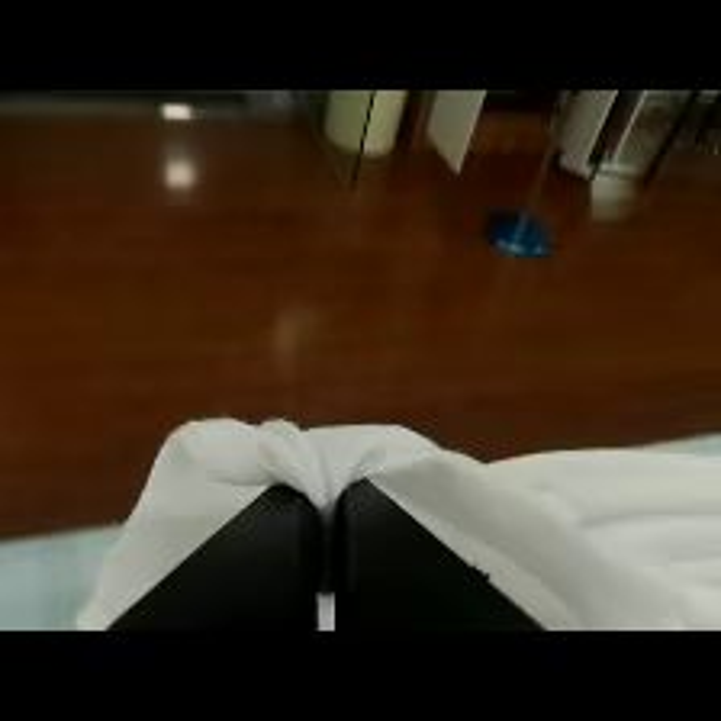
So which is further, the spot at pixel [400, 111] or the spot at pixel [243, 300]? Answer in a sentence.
Of the spot at pixel [400, 111] and the spot at pixel [243, 300], the one with the larger depth is the spot at pixel [400, 111].
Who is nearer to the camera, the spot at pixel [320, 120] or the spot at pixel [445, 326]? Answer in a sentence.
Of the spot at pixel [320, 120] and the spot at pixel [445, 326], nearest the camera position is the spot at pixel [445, 326].
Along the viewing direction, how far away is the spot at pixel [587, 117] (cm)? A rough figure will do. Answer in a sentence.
In camera coordinates, the spot at pixel [587, 117] has a depth of 263cm.
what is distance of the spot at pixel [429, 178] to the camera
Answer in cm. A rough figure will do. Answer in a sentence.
The depth of the spot at pixel [429, 178] is 261cm.
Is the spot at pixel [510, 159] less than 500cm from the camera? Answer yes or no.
Yes.
